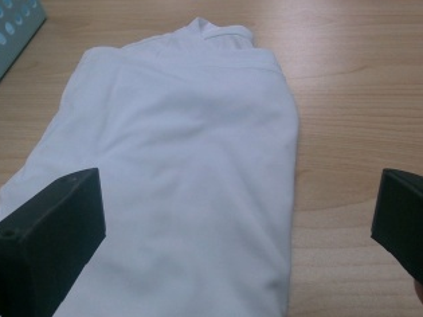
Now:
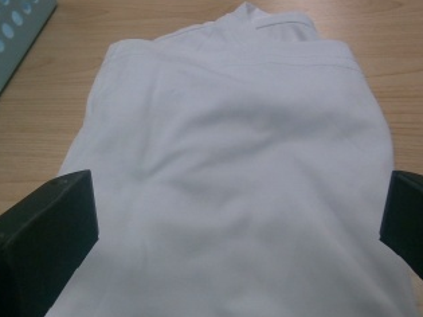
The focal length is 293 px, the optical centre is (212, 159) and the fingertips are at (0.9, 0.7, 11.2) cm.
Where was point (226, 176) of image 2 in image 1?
[162, 153]
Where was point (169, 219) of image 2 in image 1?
[114, 185]
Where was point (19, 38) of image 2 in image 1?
[11, 45]
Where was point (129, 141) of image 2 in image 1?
[89, 126]
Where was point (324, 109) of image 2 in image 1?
[247, 103]
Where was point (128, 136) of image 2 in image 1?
[89, 122]
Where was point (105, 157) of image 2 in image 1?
[69, 138]
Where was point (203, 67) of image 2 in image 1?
[156, 69]
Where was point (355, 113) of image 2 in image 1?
[272, 106]
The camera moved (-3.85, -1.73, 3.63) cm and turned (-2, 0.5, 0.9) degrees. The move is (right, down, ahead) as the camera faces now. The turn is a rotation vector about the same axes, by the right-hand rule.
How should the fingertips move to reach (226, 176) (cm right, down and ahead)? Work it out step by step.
Match in image 1: (162, 153)
Lens distortion: small
Corrected for the turn = (162, 153) rotated by (2, -0.5, -0.9) degrees = (159, 144)
Disparity in x = 159 − 226 = -67 px
Pixels from centre = 159 − 212 = -53 px
Depth = (focal length × move right − pixels from centre × move ahead) / disparity = (293 × (-3.85) − (-53) × 3.63) / (-67) = (-1128.05 − (-192.39)) / (-67) = -935.66 / (-67) = 14.0 cm
Right of the camera = (x − centre x) × depth / focal length = (226 − 212) × 14.0 / 293 = 0.7 cm
Down from the camera = (y − centre y) × depth / focal length = (176 − 159) × 14.0 / 293 = 0.8 cm
From the fingertips = (right, down, depth) − fingertips = (0.7, 0.8, 14.0) − (0.9, 0.7, 11.2) = (-0.2, 0.1, 2.8) cm
Is that point where the fingertips would close? no
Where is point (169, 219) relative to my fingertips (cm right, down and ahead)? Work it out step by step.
Match in image 1: (114, 185)
Lens distortion: small
Corrected for the turn = (114, 185) rotated by (2, -0.5, -0.9) degrees = (112, 176)
Disparity in x = 112 − 169 = -57 px
Pixels from centre = 112 − 212 = -100 px
Depth = (focal length × move right − pixels from centre × move ahead) / disparity = (293 × (-3.85) − (-100) × 3.63) / (-57) = (-1128.05 − (-363)) / (-57) = -765.05 / (-57) = 13.4 cm
Right of the camera = (x − centre x) × depth / focal length = (169 − 212) × 13.4 / 293 = -2.0 cm
Down from the camera = (y − centre y) × depth / focal length = (219 − 159) × 13.4 / 293 = 2.7 cm
From the fingertips = (right, down, depth) − fingertips = (-2.0, 2.7, 13.4) − (0.9, 0.7, 11.2) = (-2.9, 2.0, 2.2) cm
Is that point where the fingertips would close? no
